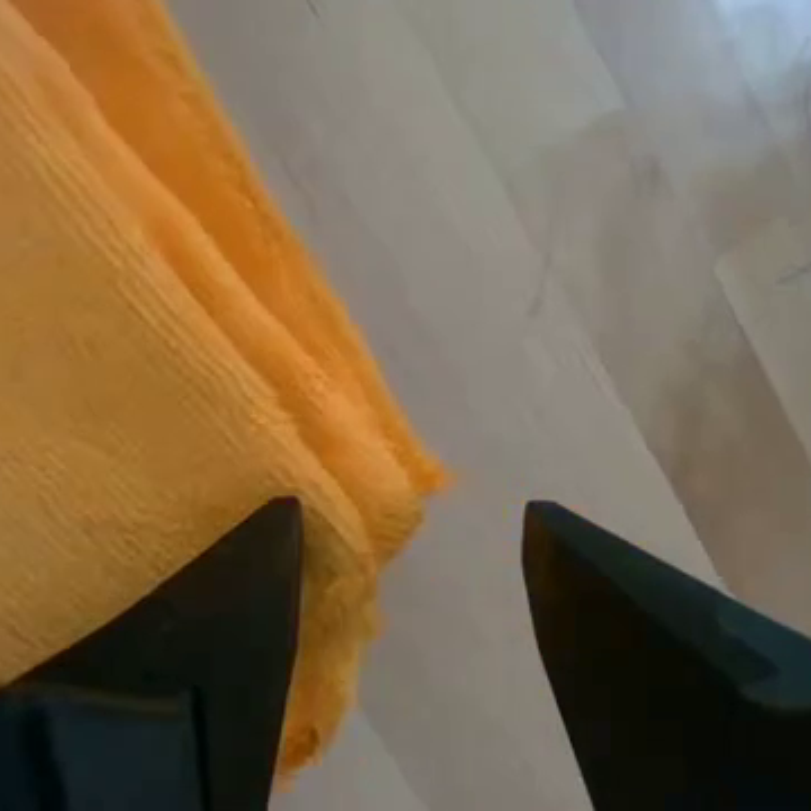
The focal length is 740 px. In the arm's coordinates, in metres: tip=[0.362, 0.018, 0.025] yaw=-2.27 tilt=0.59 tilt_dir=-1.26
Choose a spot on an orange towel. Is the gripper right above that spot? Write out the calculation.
Orange towel: at (5, 361)
Where the gripper would land: (340, 523)
Offset right in the picture ~ -0.060 m
Offset up in the picture ~ 0.024 m
Picture right, in the arm's axes = (cos(yaw), sin(yaw)) = (cos(-2.27), sin(-2.27)) = (-0.644, -0.765)
Picture up, in the arm's axes = (-sin(yaw), cos(yaw)) = (0.765, -0.644)
Move = offset right * picture right + offset up * picture up = -0.060 * (-0.644, -0.765) + 0.024 * (0.765, -0.644) = (0.057, 0.030) m
Target = tip + move = (0.362, 0.018) + (0.057, 0.030) = (0.419, 0.048) m
Distance to move = sqrt(0.057**2 + 0.030**2) = 0.064 m
Lined up (within 0.02 m)? 0.064 >= 0.02, so no
